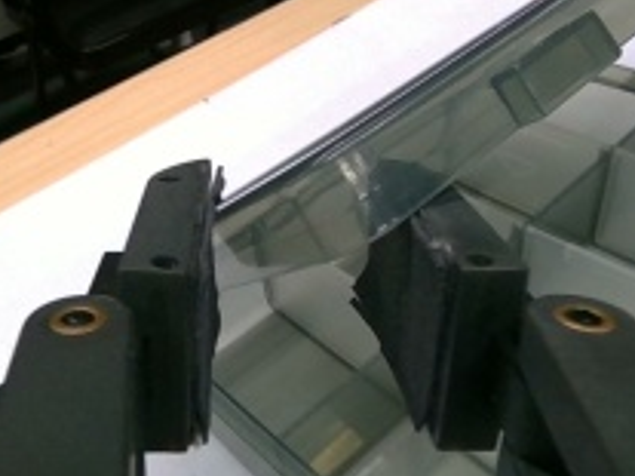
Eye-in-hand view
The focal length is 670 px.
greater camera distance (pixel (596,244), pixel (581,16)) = pixel (596,244)
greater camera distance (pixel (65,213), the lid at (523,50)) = pixel (65,213)
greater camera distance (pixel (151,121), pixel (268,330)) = pixel (151,121)
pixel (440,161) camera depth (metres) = 0.098
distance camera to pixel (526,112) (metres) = 0.104
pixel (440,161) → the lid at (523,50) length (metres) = 0.029
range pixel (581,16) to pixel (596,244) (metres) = 0.137
